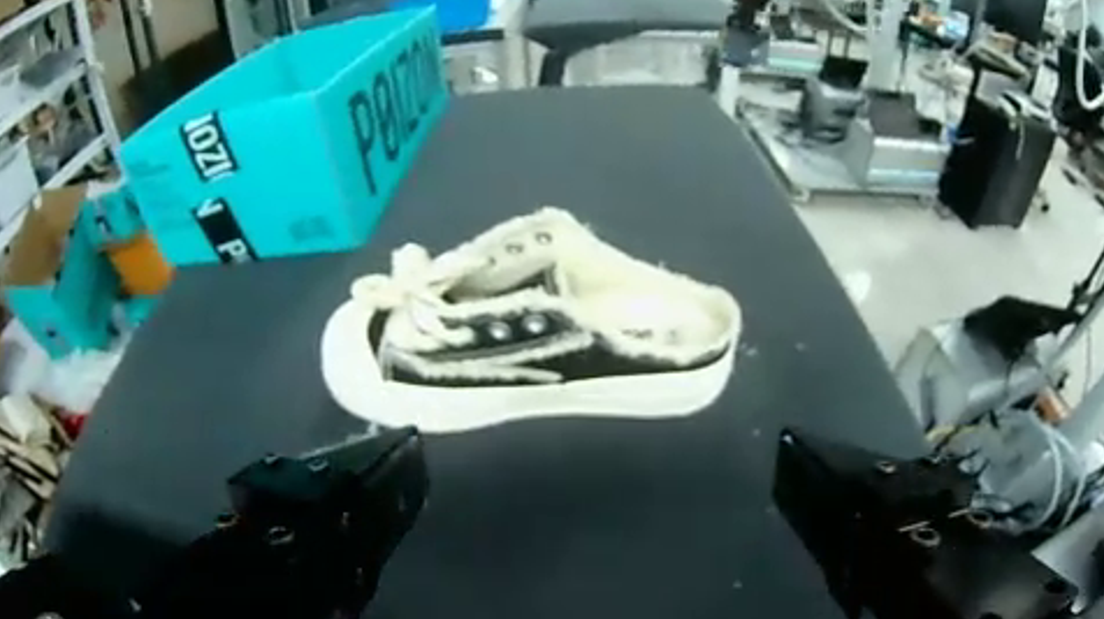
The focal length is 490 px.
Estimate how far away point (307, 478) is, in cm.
6.8
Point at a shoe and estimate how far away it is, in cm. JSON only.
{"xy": [534, 321], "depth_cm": 23.3}
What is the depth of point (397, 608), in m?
0.188
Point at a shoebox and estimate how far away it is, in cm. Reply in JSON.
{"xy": [284, 158], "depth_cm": 35.0}
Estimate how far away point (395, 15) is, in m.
0.628
